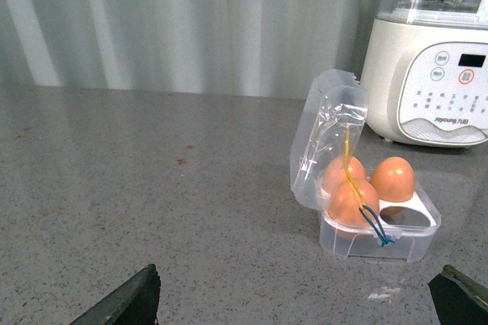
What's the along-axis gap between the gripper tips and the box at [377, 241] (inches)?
5.5 inches
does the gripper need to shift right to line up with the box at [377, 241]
yes
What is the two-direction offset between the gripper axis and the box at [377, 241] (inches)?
right 3.1 inches, down 3.5 inches
